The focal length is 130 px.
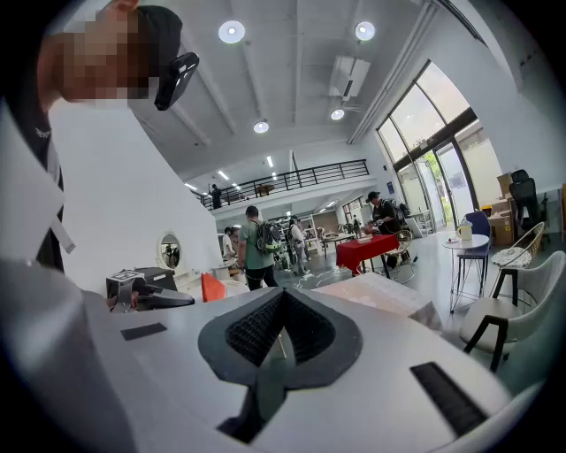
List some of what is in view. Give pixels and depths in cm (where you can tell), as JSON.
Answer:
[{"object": "red watermelon wedge", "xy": [212, 287]}, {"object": "pale cloth-covered table", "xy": [390, 296], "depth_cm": 58.4}]

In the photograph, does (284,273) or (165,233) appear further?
(284,273)

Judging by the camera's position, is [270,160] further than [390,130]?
Yes

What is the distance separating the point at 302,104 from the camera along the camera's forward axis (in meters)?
4.153

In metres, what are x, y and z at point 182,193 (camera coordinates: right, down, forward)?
(-2.118, -0.588, 2.360)

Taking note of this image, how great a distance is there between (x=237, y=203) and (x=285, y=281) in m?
3.628

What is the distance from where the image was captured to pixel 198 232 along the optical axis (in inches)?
105.60

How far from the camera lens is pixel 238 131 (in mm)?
5196

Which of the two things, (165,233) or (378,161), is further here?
(378,161)

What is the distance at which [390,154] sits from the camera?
12.707 ft

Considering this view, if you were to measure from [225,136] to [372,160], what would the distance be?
21.474 ft

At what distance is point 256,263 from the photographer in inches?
70.35

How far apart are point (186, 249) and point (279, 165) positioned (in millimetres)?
6740

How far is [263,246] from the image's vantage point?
1.790m

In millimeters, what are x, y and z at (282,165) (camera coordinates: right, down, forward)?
(-124, -3284, 7417)

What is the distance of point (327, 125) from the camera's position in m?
5.233

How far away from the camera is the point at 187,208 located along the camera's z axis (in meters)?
2.441

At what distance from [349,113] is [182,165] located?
839.7 centimetres
